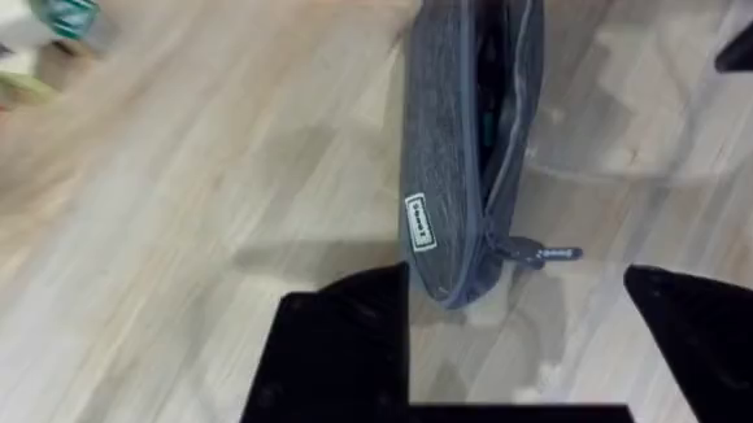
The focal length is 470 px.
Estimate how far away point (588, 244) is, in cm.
37.3
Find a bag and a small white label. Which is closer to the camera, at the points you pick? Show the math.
Bag: at (474, 47), depth: about 28.0 cm
Small white label: at (422, 238), depth: about 31.4 cm
Depths: 28.0 < 31.4
Closer: bag
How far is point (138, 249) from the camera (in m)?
0.340
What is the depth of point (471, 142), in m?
0.270
